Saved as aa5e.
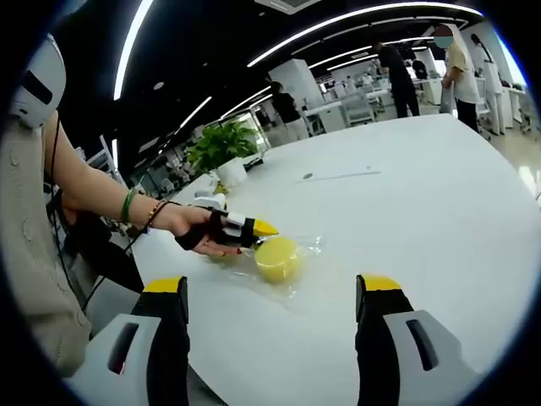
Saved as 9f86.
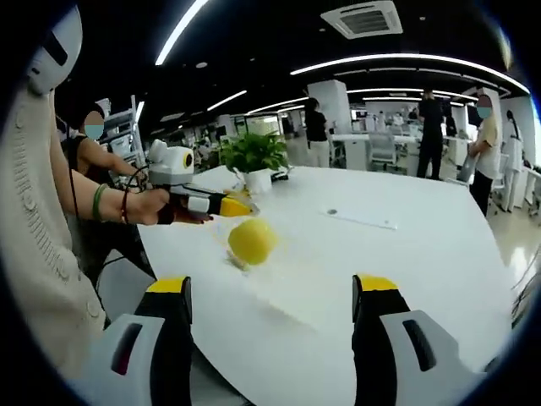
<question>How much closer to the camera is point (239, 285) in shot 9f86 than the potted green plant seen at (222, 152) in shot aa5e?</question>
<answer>41.8 centimetres</answer>
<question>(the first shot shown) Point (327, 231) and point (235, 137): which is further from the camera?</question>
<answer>Point (235, 137)</answer>
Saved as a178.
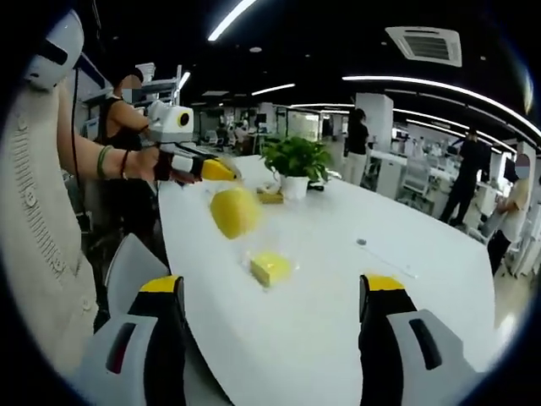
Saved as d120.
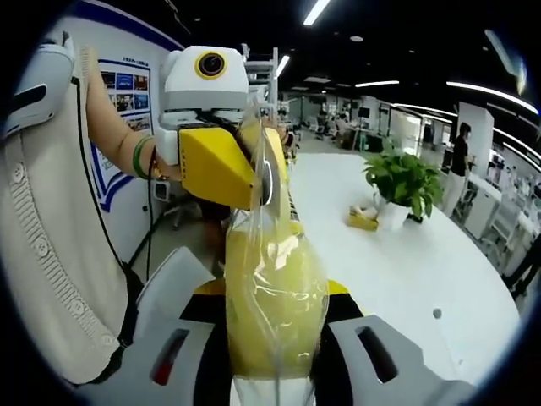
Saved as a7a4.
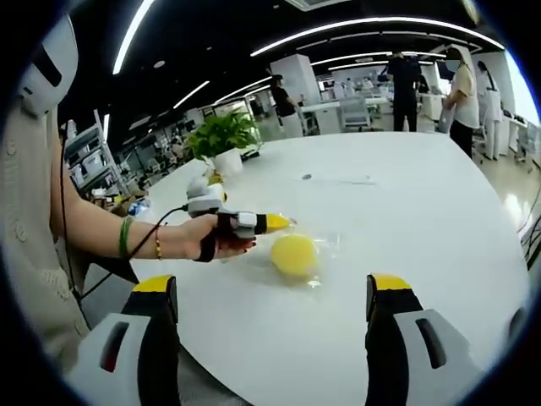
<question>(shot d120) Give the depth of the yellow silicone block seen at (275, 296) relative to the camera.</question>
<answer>Approximately 5.8 centimetres</answer>
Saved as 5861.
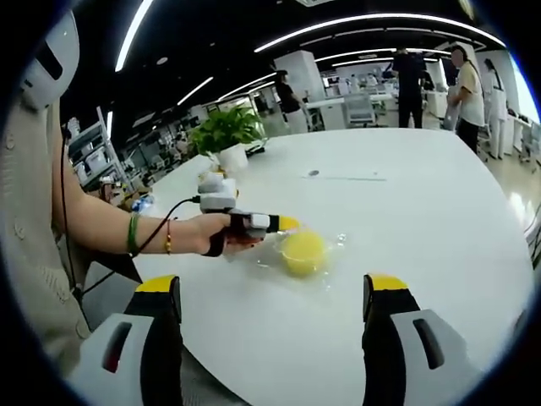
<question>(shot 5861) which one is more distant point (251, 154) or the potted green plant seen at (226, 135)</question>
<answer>Point (251, 154)</answer>
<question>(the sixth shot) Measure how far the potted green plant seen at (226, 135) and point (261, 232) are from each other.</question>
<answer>Approximately 60.3 centimetres</answer>
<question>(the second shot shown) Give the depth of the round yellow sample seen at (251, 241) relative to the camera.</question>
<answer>Approximately 28.0 centimetres</answer>
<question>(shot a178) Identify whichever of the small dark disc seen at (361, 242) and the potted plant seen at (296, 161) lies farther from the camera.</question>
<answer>The potted plant</answer>
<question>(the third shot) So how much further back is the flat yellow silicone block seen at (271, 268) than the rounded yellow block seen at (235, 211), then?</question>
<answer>Approximately 17.8 centimetres</answer>
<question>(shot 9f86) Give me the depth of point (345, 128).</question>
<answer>Approximately 509.3 centimetres</answer>
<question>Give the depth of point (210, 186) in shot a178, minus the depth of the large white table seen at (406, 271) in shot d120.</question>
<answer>66.3 centimetres</answer>
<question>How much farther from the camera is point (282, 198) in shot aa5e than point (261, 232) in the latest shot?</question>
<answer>22.7 centimetres</answer>
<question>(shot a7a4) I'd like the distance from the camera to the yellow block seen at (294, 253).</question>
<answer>Approximately 29.9 centimetres</answer>
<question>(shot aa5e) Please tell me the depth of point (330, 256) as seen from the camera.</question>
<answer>Approximately 28.1 centimetres</answer>
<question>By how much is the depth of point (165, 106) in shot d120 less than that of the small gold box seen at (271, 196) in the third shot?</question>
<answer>74.9 centimetres</answer>
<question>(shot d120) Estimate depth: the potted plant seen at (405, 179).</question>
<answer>Approximately 50.9 centimetres</answer>
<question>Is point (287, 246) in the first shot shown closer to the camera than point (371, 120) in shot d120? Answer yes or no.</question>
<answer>Yes</answer>
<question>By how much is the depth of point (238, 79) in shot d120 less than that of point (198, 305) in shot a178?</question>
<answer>21.9 centimetres</answer>
